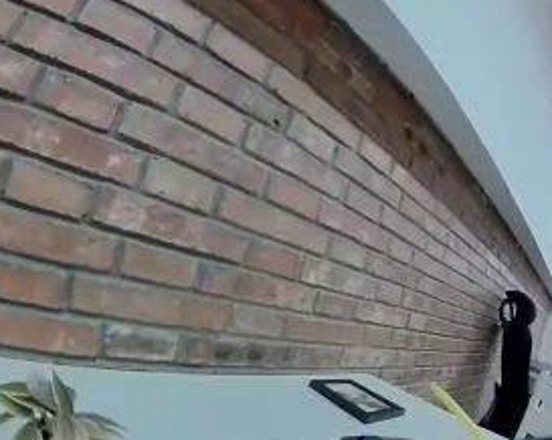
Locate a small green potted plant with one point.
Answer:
(49, 428)

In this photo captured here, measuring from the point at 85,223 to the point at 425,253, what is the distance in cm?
79.8

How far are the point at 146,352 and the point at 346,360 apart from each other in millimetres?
439

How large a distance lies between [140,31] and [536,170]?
142.9 centimetres

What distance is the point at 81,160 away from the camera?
0.388m

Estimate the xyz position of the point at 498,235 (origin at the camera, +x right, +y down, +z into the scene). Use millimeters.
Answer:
(986, 34, 1137)

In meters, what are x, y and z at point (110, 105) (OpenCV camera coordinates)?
(-0.223, -0.156, 0.403)

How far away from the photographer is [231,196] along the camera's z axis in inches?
19.66

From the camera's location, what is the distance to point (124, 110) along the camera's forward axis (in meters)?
0.413

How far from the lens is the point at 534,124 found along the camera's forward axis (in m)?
0.981

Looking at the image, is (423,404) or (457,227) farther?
(457,227)

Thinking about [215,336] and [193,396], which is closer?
[193,396]

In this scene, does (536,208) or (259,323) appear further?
(536,208)

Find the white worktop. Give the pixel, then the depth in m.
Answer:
[189, 402], 0.361 m

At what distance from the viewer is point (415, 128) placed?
747 millimetres

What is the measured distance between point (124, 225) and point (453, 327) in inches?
42.61

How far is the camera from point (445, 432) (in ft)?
1.236

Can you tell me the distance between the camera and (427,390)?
871 mm

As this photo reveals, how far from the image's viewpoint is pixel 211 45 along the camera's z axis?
47.0 centimetres
